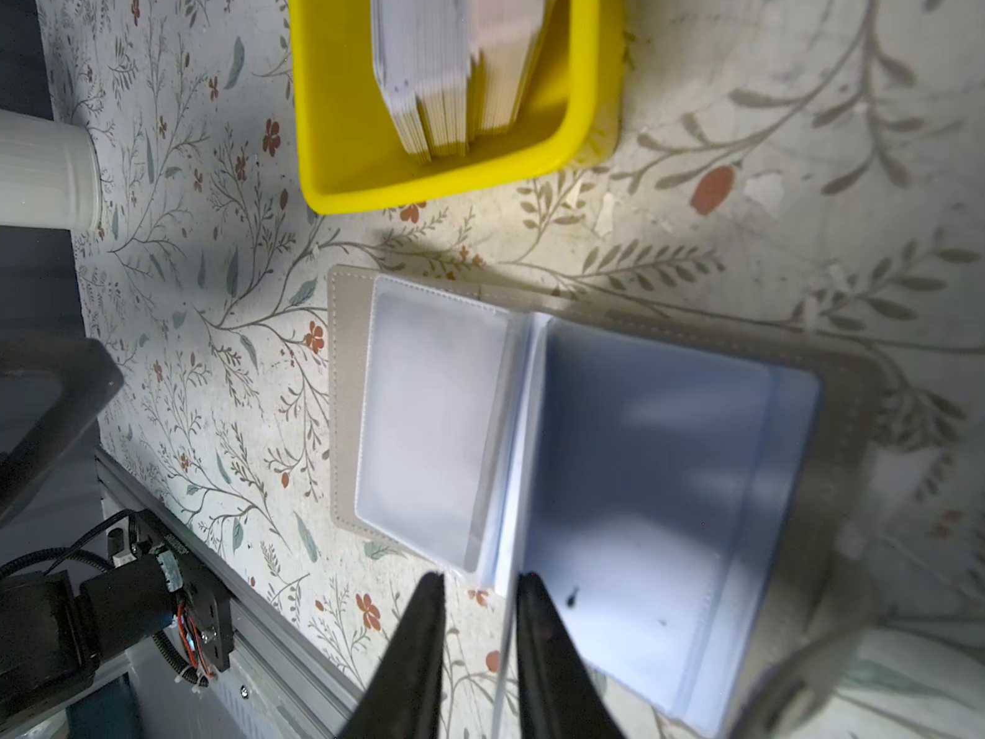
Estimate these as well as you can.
- Up/down (gripper camera) from the tool axis to the yellow tray at [359, 173]: up
- sideways alignment to the yellow tray at [359, 173] (millimetres): 37 to the left
- forward distance from the fingertips along the tool axis to the yellow tray at [359, 173] (millimetres): 82
